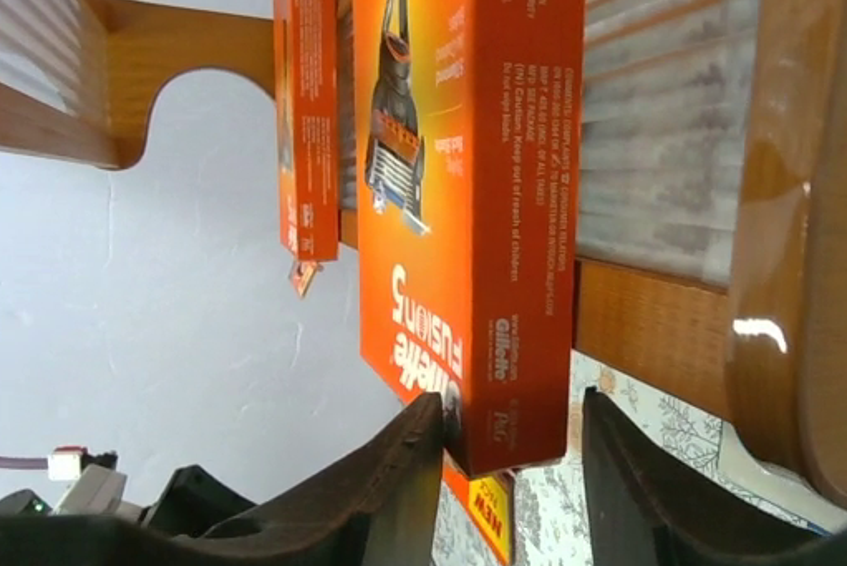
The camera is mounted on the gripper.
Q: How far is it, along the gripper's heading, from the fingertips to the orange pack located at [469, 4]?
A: 34 millimeters
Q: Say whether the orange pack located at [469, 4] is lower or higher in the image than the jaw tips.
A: Higher
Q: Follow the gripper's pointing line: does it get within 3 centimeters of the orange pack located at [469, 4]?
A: No
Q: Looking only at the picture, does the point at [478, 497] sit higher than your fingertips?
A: No
